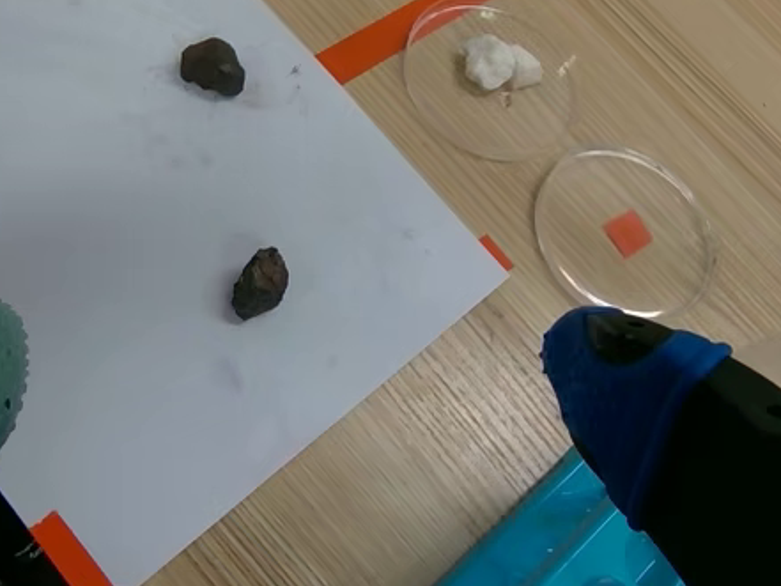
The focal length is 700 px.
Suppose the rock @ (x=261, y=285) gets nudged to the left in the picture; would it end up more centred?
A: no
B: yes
A
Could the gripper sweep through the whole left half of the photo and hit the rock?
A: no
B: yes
B
